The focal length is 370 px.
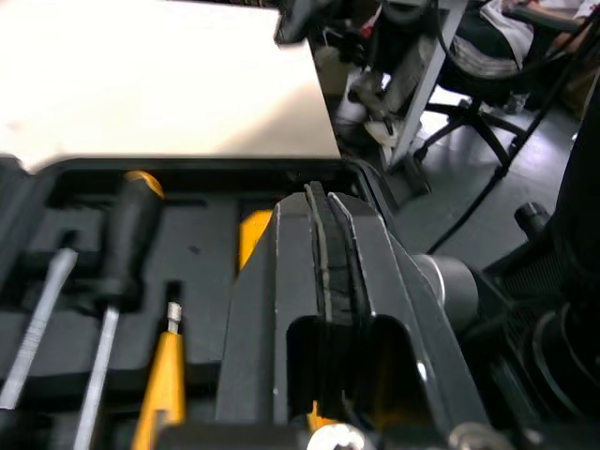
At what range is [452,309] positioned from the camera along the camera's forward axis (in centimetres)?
33.5

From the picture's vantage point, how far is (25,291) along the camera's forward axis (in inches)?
6.18

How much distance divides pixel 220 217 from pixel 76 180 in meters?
0.087

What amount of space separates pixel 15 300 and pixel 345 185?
17.8cm

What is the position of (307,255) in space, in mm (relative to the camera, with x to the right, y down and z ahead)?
(2, 6, 65)

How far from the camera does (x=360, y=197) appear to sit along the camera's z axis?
0.223 m

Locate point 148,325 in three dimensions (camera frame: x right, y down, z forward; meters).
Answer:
(-0.059, 0.040, 0.146)

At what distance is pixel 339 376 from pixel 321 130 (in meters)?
0.262

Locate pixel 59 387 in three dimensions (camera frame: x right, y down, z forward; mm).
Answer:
(-84, 58, 130)

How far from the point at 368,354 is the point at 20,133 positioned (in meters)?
0.293

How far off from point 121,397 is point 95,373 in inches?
0.51

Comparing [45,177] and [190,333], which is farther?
[45,177]

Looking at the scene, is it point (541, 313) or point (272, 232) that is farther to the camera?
point (541, 313)

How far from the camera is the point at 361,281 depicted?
0.062 m

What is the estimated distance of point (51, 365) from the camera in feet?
0.427

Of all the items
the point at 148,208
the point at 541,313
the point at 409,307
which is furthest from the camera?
the point at 541,313

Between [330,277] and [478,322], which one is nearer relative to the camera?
[330,277]

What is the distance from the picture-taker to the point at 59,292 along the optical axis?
15.2 centimetres

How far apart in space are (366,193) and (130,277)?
0.132 meters

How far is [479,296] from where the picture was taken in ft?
1.148

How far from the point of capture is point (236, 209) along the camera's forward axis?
7.87 inches

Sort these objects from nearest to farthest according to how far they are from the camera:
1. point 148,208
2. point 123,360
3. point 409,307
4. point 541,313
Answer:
point 409,307
point 123,360
point 148,208
point 541,313

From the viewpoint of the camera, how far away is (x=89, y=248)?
17.1 centimetres
